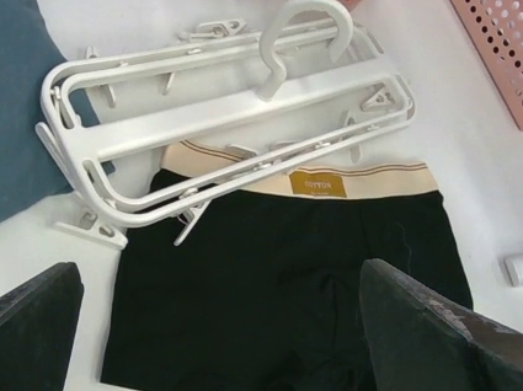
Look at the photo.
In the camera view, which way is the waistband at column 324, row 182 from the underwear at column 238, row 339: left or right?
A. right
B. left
A
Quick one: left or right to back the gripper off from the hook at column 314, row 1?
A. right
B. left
B
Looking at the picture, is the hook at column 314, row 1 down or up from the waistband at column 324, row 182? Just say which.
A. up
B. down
A
